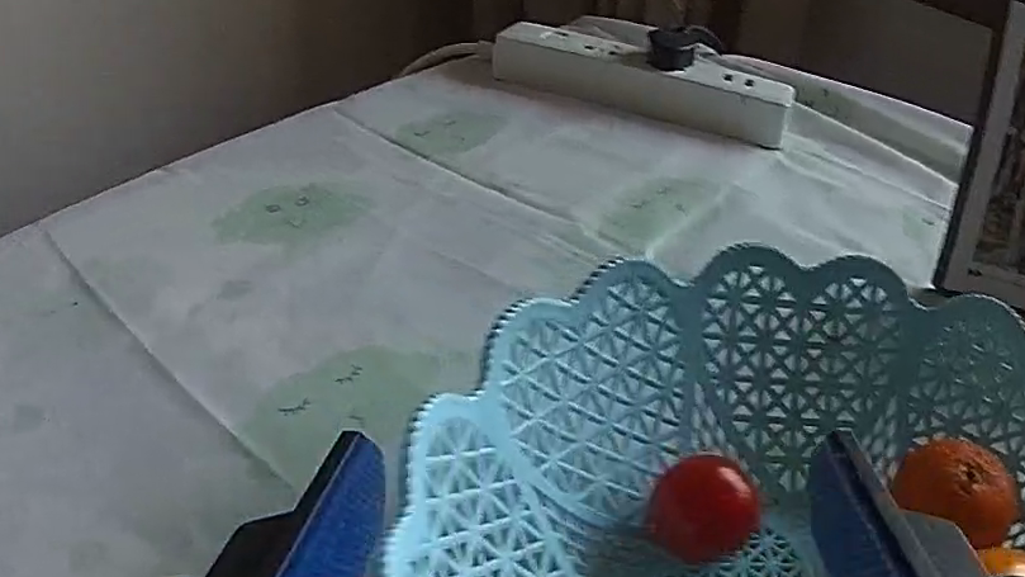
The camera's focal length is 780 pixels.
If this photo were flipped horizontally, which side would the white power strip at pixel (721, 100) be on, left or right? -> Left
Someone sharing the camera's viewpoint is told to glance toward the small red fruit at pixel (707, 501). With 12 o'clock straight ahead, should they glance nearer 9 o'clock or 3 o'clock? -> 3 o'clock
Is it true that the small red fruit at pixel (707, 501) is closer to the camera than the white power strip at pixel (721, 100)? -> Yes
